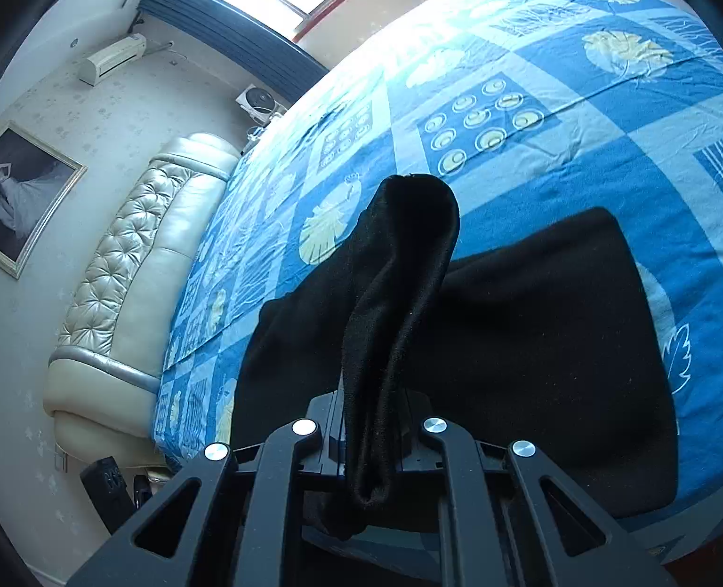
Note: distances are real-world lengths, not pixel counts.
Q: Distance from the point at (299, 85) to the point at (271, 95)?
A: ~29.7 cm
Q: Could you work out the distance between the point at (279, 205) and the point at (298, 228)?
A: ~18.5 cm
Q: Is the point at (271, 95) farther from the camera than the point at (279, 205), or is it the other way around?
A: The point at (271, 95)
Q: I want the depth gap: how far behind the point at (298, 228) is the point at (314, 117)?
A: ~32.3 cm
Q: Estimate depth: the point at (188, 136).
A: ~150.0 cm
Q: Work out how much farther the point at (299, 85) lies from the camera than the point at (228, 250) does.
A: ~150.6 cm
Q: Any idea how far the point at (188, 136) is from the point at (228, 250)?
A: ~141.2 cm
